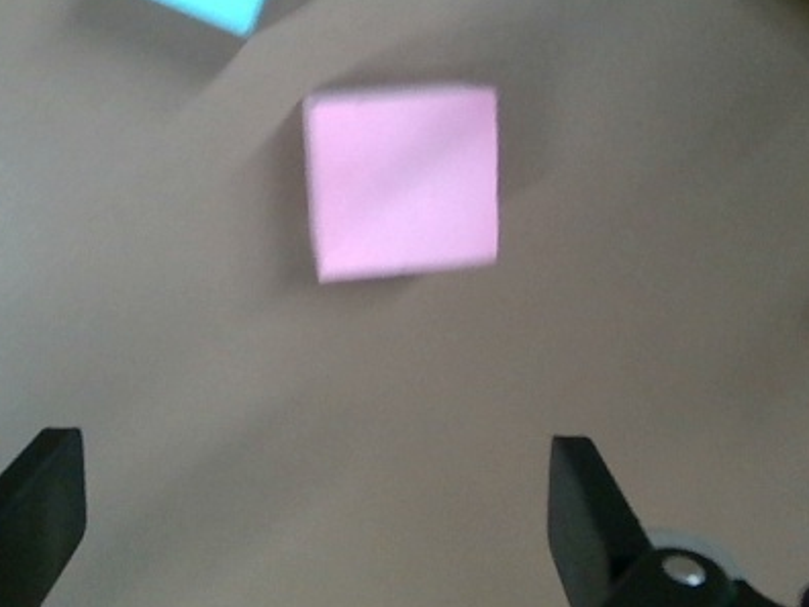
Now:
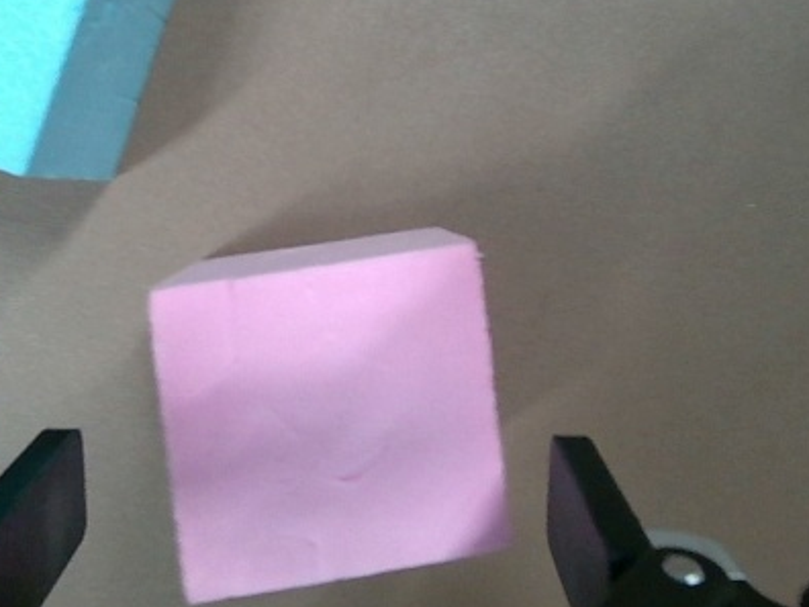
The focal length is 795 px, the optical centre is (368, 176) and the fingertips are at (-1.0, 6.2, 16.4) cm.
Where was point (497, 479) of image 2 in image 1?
[494, 227]
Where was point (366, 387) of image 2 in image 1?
[429, 168]
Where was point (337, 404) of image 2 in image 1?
[412, 176]
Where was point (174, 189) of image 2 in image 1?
[291, 45]
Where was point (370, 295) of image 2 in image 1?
[435, 117]
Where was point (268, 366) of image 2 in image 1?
[377, 151]
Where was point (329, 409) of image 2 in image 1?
[408, 178]
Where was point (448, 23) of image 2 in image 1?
out of view
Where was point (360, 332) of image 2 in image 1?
[428, 137]
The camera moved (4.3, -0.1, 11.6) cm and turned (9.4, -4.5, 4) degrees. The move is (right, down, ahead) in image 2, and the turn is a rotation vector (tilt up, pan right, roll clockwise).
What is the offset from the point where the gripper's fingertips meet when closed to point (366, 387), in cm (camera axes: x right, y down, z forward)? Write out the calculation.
Match in image 1: (429, 168)
Lens distortion: small
Corrected for the turn = (429, 168) rotated by (-9.4, 4.5, -4) degrees = (497, 293)
Disparity in x = 497 - 366 = 131 px
Pixels from centre = 497 - 368 = 129 px
Depth = (focal length · move right - pixels from centre · move ahead) / disparity = (795 · 4.3 - 129 · 11.6) / 131 = (3418.5 - 1496.4) / 131 = 1922.1 / 131 = 14.7 cm
Right of the camera = (x - centre x) · depth / focal length = (366 - 368) · 14.7 / 795 = 0.0 cm
Down from the camera = (y - centre y) · depth / focal length = (387 - 176) · 14.7 / 795 = 3.9 cm
Offset = (right, down, depth) - fingertips = (0.0, 3.9, 14.7) - (-1.0, 6.2, 16.4) = (1.0, -2.3, -1.7) cm
Between the fingers? no
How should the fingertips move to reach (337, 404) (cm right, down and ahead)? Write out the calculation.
Match in image 1: (412, 176)
Lens distortion: small
Corrected for the turn = (412, 176) rotated by (-9.4, 4.5, -4) degrees = (481, 303)
Disparity in x = 481 - 337 = 144 px
Pixels from centre = 481 - 368 = 113 px
Depth = (focal length · move right - pixels from centre · move ahead) / disparity = (795 · 4.3 - 113 · 11.6) / 144 = (3418.5 - 1310.8) / 144 = 2107.7 / 144 = 14.6 cm
Right of the camera = (x - centre x) · depth / focal length = (337 - 368) · 14.6 / 795 = -0.6 cm
Down from the camera = (y - centre y) · depth / focal length = (404 - 176) · 14.6 / 795 = 4.2 cm
Offset = (right, down, depth) - fingertips = (-0.6, 4.2, 14.6) - (-1.0, 6.2, 16.4) = (0.4, -2.0, -1.8) cm
Between the fingers? no
